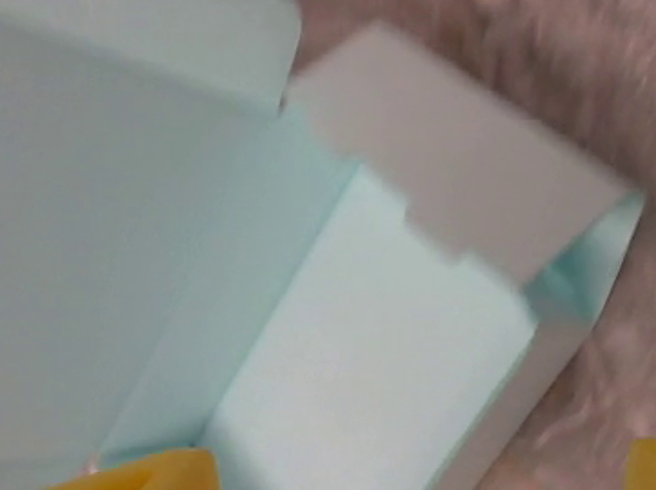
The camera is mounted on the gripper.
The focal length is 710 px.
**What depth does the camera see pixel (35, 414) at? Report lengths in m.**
Depth: 0.236 m.

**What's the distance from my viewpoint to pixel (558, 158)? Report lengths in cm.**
Somewhere near 16.5 cm.

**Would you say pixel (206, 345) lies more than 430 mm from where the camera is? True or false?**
false

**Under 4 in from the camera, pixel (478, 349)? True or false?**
false

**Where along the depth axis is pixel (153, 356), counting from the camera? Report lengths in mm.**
That's 252 mm.

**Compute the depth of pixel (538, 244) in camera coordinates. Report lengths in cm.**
It's roughly 15.3 cm from the lens.

